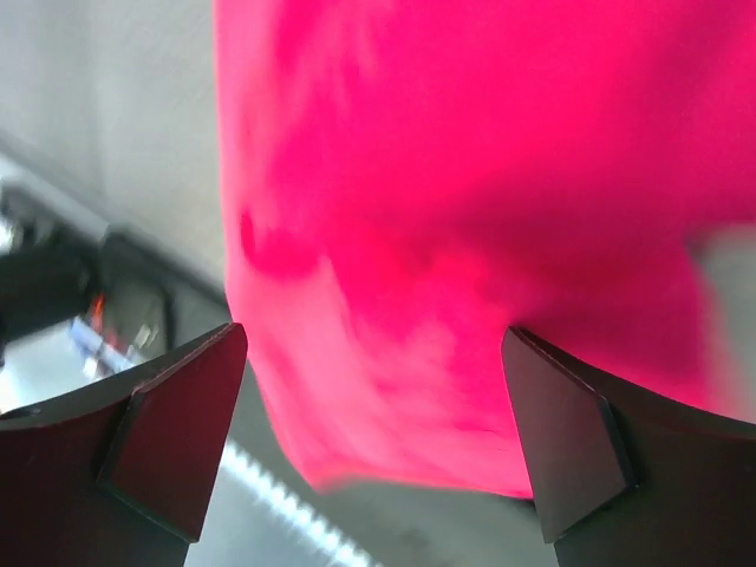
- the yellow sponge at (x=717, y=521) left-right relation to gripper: not in frame
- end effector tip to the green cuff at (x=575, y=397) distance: not in view
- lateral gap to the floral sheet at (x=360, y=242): not found
